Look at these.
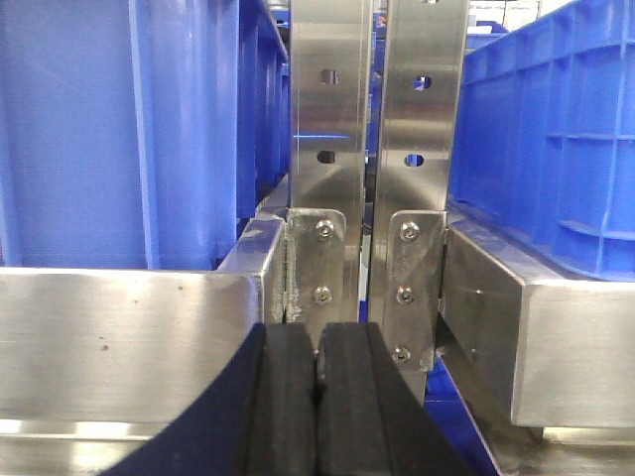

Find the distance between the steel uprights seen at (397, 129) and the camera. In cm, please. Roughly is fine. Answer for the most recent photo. around 33 centimetres
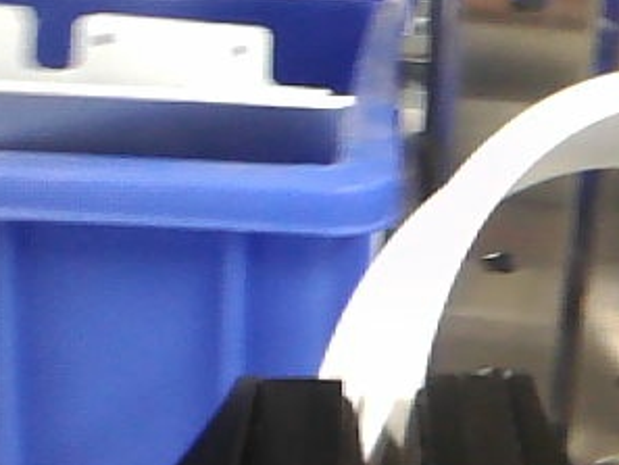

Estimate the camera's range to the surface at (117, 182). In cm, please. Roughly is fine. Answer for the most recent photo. around 29 centimetres
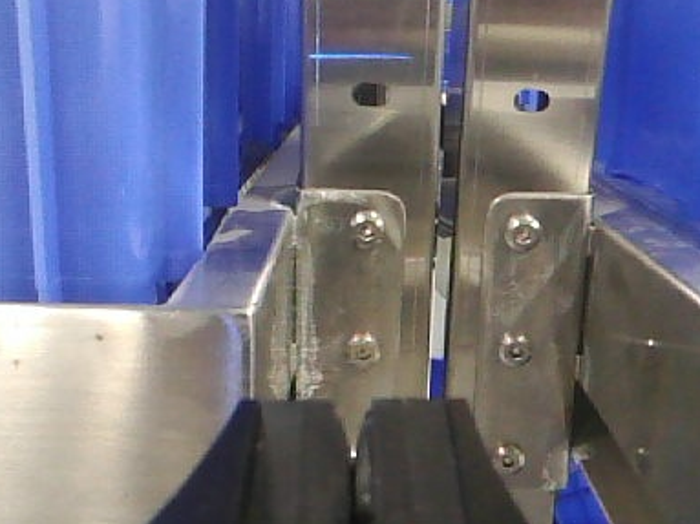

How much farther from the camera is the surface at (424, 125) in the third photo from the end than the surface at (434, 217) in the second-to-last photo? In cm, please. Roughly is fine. 18 centimetres
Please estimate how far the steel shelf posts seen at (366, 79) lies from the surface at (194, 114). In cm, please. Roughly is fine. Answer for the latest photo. around 8 centimetres
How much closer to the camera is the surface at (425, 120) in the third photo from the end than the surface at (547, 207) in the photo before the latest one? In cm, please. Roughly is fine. 5 centimetres
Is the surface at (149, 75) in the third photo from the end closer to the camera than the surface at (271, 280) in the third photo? yes
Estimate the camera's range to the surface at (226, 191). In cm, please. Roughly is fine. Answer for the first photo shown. around 26 centimetres
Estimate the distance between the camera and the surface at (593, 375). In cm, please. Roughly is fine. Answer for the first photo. around 23 centimetres
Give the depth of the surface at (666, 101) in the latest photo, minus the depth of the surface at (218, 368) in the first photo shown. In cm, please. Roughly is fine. 26 centimetres
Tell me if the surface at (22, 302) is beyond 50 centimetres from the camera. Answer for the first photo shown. no
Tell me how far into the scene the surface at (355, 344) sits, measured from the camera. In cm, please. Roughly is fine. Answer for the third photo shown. around 35 centimetres
